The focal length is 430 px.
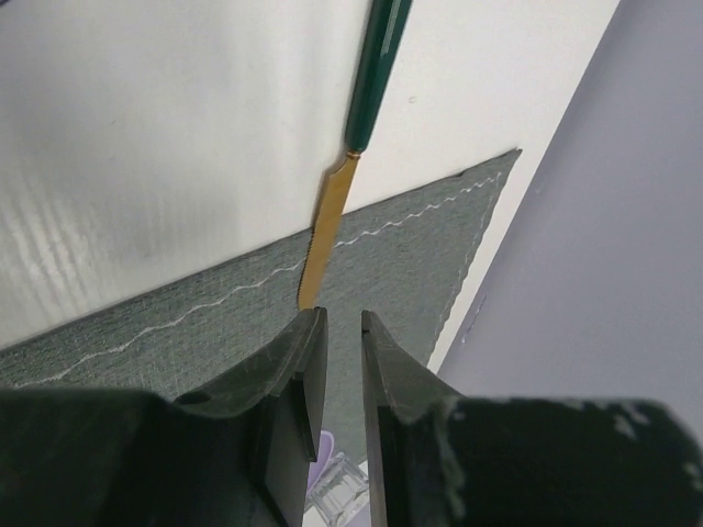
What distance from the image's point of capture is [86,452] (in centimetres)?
3.1

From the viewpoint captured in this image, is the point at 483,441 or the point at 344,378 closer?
the point at 483,441

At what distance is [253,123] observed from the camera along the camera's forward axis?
16.0 centimetres

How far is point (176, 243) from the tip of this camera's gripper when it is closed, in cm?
7.2

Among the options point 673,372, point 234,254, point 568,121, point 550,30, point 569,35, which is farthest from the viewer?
point 673,372

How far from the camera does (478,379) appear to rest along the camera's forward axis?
650 millimetres

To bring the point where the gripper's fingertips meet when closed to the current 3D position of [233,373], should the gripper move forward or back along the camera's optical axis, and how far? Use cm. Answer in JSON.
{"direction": "back", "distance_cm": 6.2}

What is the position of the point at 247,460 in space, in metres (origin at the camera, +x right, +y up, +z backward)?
(-0.014, -0.025, -0.055)

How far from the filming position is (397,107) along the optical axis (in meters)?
0.214

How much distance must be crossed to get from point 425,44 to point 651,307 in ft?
1.270

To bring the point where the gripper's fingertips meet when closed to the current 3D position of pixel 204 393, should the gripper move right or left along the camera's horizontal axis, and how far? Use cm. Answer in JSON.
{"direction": "left", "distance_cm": 2.2}

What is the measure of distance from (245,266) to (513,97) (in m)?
0.224

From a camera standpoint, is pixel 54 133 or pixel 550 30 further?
pixel 550 30

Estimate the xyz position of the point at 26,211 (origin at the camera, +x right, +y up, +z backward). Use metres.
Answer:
(-0.094, 0.016, -0.121)

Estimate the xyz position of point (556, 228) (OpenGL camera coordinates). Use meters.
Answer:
(0.222, 0.043, -0.475)

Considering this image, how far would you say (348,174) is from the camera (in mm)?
215

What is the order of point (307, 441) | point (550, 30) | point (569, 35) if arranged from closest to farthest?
point (307, 441), point (550, 30), point (569, 35)

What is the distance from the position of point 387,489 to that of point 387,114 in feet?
0.611

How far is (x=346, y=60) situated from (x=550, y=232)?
0.382 m

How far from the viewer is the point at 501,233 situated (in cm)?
47.2

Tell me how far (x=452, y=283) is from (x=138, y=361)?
0.319 metres

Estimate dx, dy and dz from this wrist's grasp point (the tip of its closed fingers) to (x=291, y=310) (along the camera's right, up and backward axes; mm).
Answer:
(-33, -9, -105)

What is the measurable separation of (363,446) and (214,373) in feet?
1.331

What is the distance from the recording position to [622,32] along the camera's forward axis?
366mm

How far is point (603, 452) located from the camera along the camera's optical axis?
31 mm

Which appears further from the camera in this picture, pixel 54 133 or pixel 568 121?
pixel 568 121

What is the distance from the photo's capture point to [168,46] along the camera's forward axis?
0.123 m
